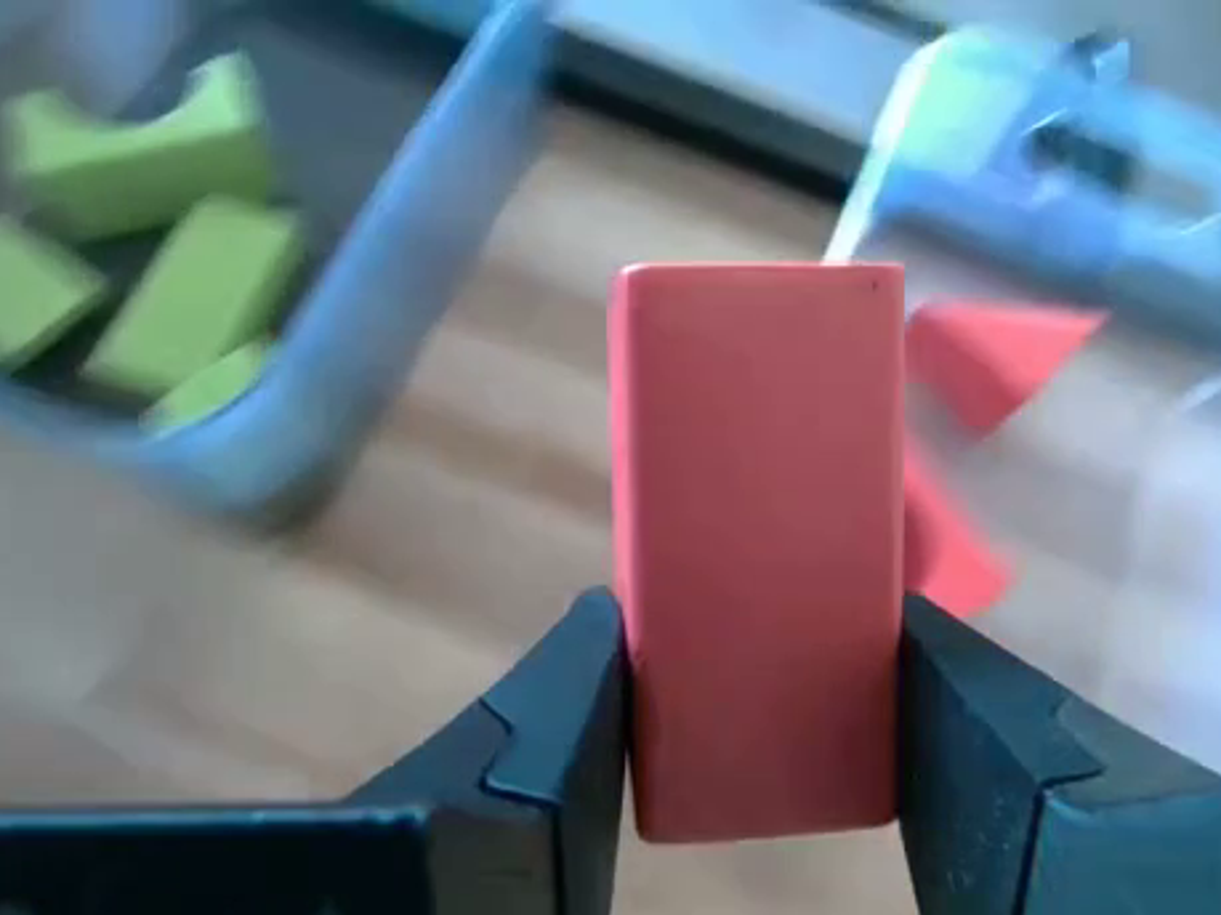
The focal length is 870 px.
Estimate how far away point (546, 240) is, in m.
0.281
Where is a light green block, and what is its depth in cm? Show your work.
Pixel: (203, 304)
Edge pixels: (145, 393), (265, 208)
Apparent size = √((265 - 145)² + (393 - 208)²) = 221 px
Physical size ≈ 6.3 cm
Distance from the camera = focal length · physical size / apparent size = 870 · 6.3 / 221 = 24.8 cm
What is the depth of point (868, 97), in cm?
31.4
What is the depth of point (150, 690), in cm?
21.1
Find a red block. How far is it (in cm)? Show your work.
Pixel: (751, 347)
Edge pixels: (756, 267), (756, 836)
Apparent size = 836 - 267 = 569 px
Physical size ≈ 6.0 cm
Distance from the camera = focal length · physical size / apparent size = 870 · 6.0 / 569 = 9.2 cm
